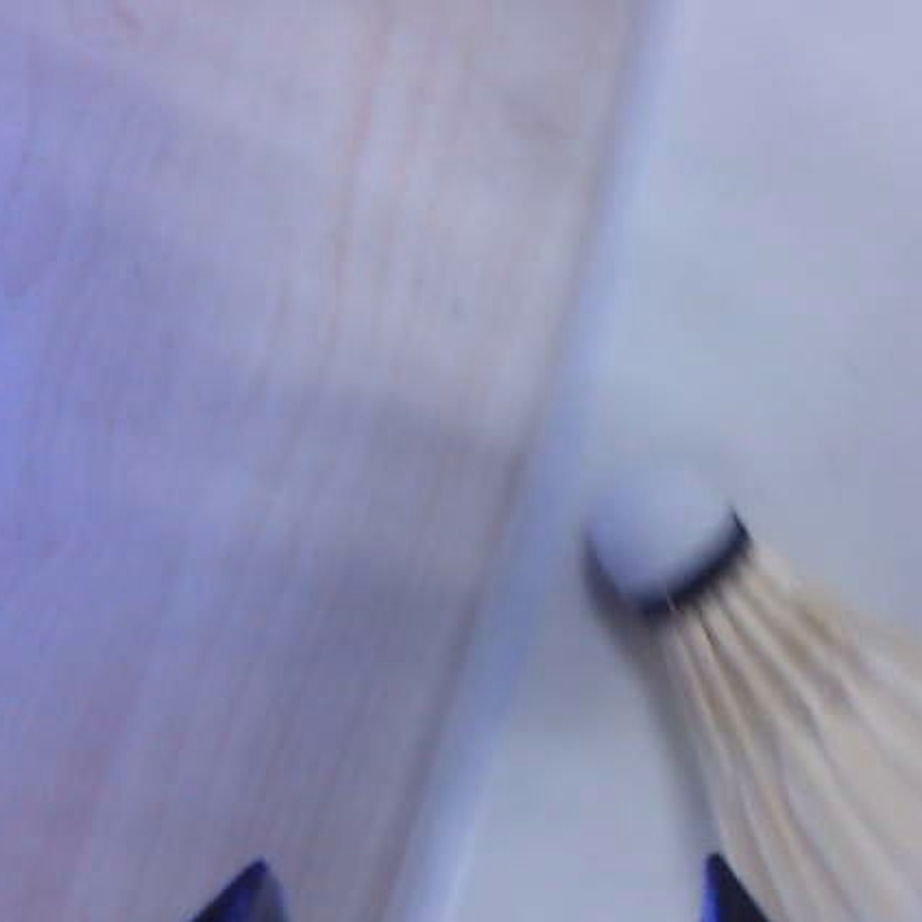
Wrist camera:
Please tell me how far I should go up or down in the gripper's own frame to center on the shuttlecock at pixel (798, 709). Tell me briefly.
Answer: The gripper should go 4.5 cm down.
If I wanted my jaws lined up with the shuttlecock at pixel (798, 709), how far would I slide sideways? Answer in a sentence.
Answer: With respect to the gripper tips, the lateral displacement of the shuttlecock at pixel (798, 709) is 4.4 cm to the right.
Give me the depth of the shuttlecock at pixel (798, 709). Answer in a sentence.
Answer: In this image, the depth of the shuttlecock at pixel (798, 709) is roughly 17.7 cm.
